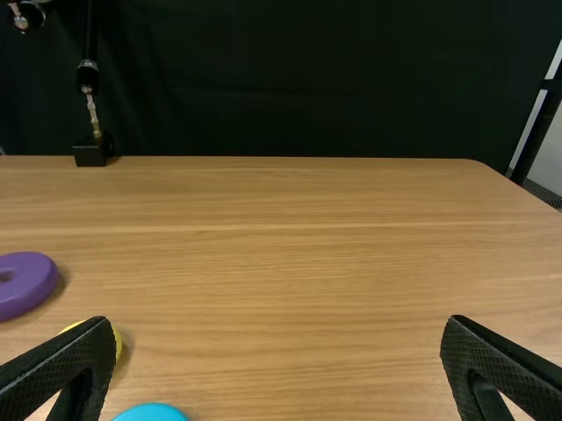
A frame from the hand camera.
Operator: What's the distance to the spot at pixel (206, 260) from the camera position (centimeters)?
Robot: 36.2 cm.
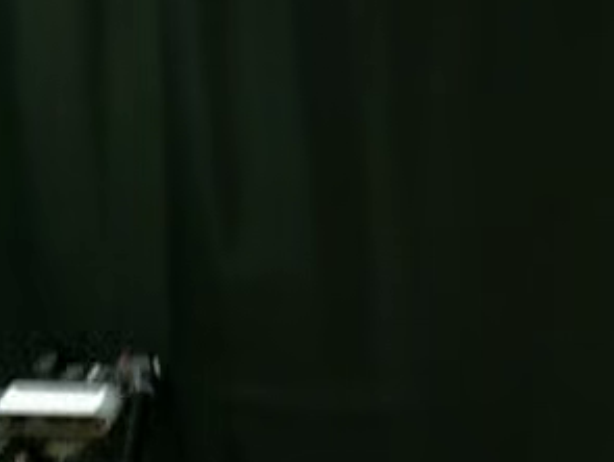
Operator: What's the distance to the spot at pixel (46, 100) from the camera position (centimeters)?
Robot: 79.3 cm.
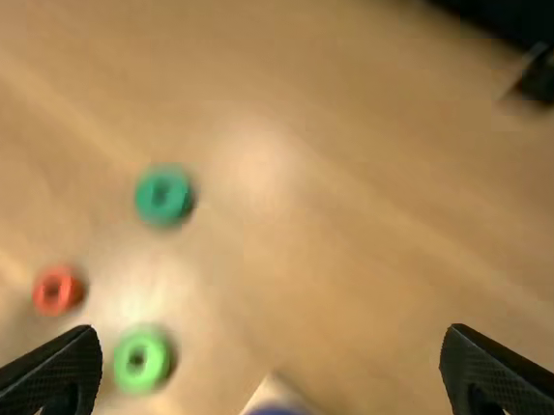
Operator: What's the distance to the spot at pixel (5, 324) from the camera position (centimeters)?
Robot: 36.6 cm.
